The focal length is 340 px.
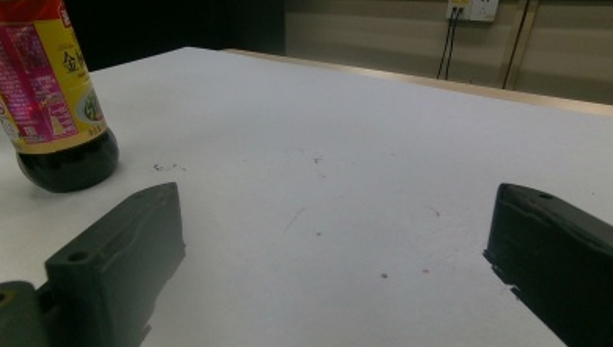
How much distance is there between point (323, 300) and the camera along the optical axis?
0.17 m

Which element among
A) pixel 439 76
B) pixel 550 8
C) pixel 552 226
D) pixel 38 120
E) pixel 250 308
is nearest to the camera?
pixel 552 226

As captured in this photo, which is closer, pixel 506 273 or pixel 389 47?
pixel 506 273

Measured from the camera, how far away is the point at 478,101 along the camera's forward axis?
0.38m

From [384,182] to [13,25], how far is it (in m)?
0.26

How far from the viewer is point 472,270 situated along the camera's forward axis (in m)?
0.18

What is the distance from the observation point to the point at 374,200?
0.23 metres

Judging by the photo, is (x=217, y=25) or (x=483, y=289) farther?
(x=217, y=25)

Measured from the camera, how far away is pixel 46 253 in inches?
7.72

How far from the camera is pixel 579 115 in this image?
0.35m

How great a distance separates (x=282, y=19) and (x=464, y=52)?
0.76 meters

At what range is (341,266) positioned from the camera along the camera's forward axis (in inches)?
7.30

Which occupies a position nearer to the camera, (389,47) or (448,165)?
(448,165)

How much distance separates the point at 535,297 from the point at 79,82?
275mm

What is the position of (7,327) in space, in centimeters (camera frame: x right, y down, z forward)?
(-4.2, 2.2, 4.7)

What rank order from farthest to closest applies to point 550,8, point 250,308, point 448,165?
point 550,8, point 448,165, point 250,308

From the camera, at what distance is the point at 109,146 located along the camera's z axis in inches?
10.23

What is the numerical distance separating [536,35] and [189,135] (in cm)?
141.6

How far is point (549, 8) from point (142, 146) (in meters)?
1.46

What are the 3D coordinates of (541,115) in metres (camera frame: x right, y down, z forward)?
(0.239, -0.059, 0.348)

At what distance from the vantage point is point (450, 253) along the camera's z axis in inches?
7.52

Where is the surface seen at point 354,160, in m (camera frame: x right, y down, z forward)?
(0.039, -0.010, 0.278)

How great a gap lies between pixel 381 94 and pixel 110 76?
0.41 m
